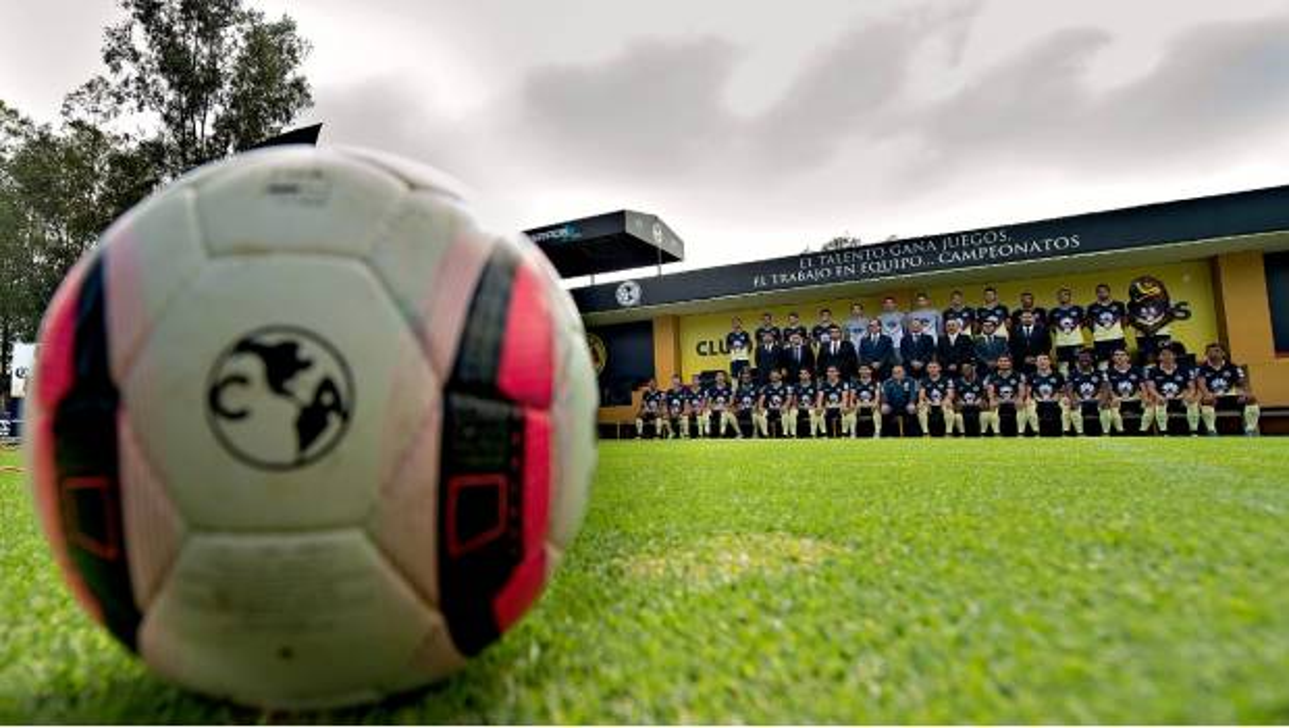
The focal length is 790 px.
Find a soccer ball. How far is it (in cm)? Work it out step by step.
Position in the image: (308, 427)
Opposite edges: (38, 506), (587, 352)
Span in pixels = √((587 - 38)² + (506 - 352)²) = 570 px
Physical span ≈ 22.0 cm
Depth = focal length · physical span / span in pixels = 790 · 22.0 / 570 = 30.5 cm
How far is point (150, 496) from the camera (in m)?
0.300
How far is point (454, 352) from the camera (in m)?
0.308
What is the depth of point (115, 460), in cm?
30.2
